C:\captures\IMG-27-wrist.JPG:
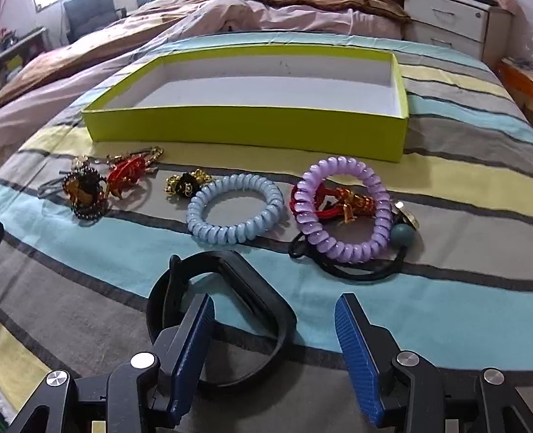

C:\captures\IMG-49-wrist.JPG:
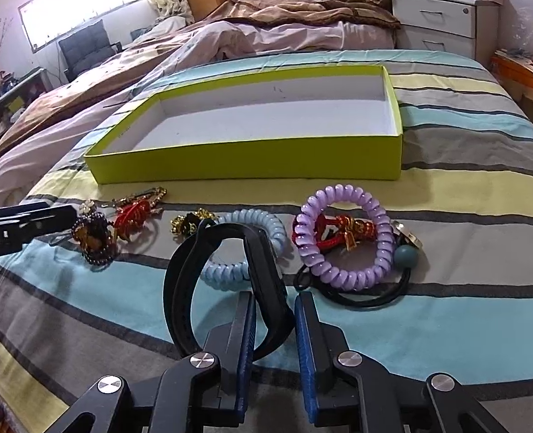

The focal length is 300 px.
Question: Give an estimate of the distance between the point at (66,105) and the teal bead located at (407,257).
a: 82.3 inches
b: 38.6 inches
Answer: b: 38.6 inches

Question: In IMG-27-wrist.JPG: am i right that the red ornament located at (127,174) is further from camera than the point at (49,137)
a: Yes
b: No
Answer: b: No

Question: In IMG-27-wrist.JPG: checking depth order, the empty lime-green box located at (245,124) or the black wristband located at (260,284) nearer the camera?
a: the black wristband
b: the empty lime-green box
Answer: a: the black wristband

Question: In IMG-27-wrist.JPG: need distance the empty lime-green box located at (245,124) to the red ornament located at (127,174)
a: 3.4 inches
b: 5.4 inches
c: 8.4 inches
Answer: a: 3.4 inches

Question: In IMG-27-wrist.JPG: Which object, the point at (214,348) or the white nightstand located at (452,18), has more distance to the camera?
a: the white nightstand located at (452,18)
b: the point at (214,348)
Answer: a: the white nightstand located at (452,18)

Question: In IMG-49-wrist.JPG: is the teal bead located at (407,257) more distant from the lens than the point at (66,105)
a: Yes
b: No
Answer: b: No

